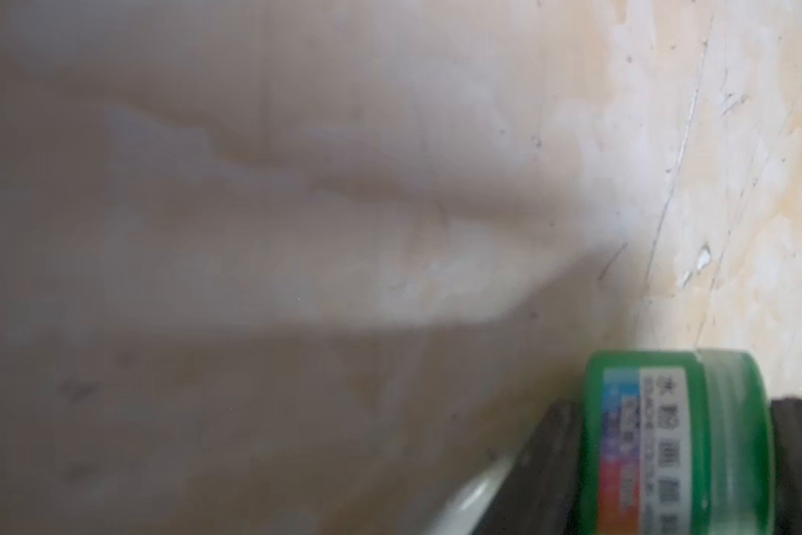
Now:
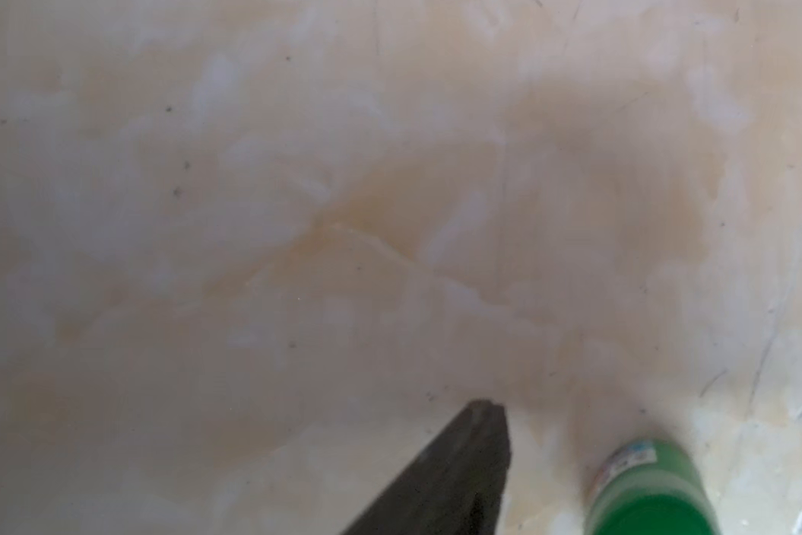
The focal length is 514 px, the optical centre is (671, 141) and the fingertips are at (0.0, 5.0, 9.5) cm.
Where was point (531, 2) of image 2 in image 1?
out of view
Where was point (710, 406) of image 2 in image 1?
[609, 287]
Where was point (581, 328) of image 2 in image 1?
[445, 202]
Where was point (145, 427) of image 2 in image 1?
out of view
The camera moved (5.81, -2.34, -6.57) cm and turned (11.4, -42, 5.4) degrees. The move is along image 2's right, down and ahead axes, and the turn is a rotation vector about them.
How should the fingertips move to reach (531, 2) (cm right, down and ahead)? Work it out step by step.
Match in image 1: out of view, so can't triangulate
Depth ≈ 17.0 cm
Right of the camera ≈ -4.6 cm
Down from the camera ≈ -4.3 cm
Offset = (right, down, depth) - fingertips = (-4.6, -4.3, 17.0) - (0.0, 5.0, 9.5) = (-4.6, -9.3, 7.5) cm
Between the fingers? no
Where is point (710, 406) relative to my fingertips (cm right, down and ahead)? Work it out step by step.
Match in image 1: (609, 287)
Lens distortion: small
Without the rotation = (609, 287) rotated by (-11.4, 42, -5.4) degrees = (1077, 447)
Shift in x = 1077 - 710 = 367 px
Pixels from centre = 1077 - 671 = 406 px
Depth = (focal length * move right - pixels from centre * move ahead) / shift = (514 * 5.81 - 406 * (-6.57)) / 367 = (2986.34 - (-2667.42)) / 367 = 5653.76 / 367 = 15.4 cm
Right of the camera ≈ 1.2 cm
Down from the camera ≈ 7.4 cm
Offset = (right, down, depth) - fingertips = (1.2, 7.4, 15.4) - (0.0, 5.0, 9.5) = (1.2, 2.4, 5.9) cm
Between the fingers? no
